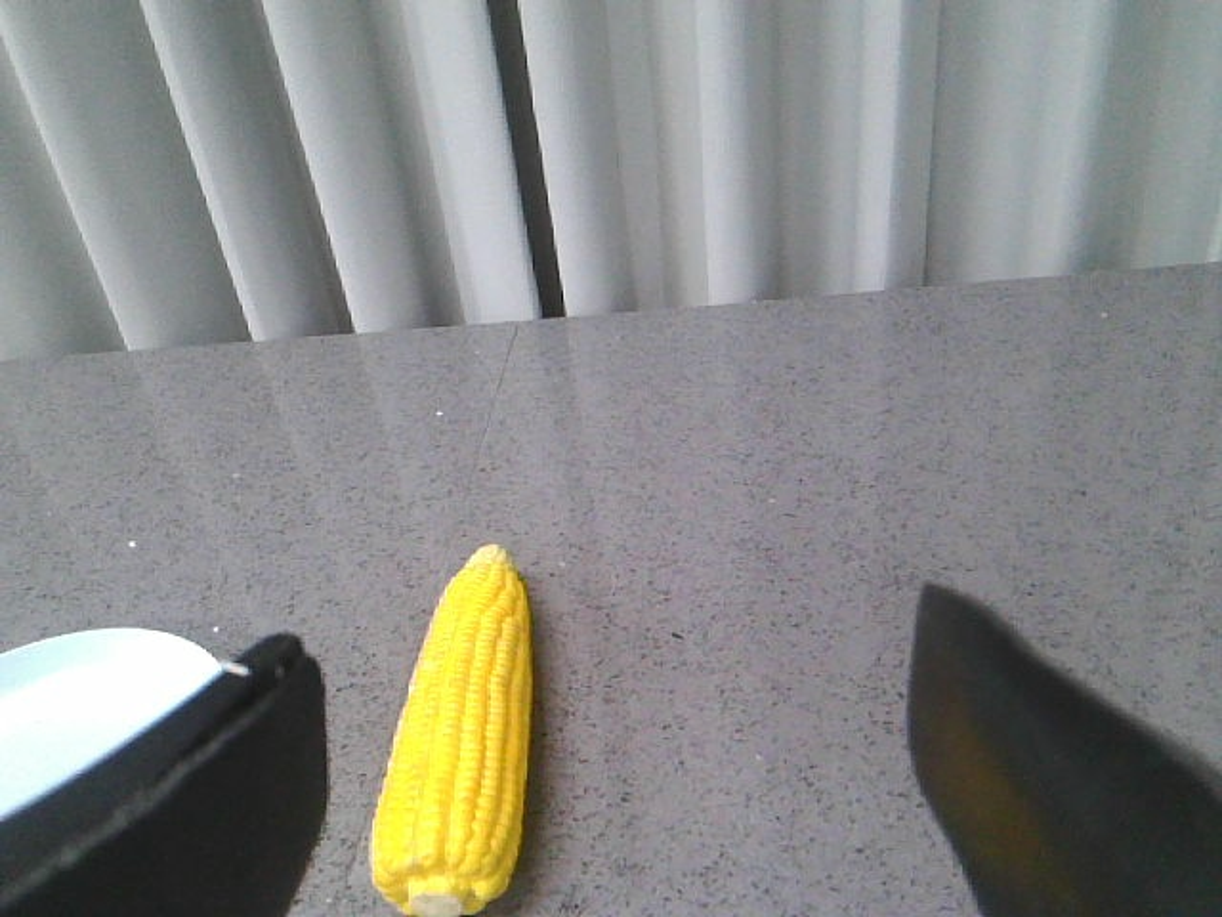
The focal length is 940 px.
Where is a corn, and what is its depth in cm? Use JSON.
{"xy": [447, 820], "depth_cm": 31.6}
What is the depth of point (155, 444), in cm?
64.9
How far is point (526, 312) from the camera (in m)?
0.762
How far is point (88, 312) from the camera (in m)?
0.800
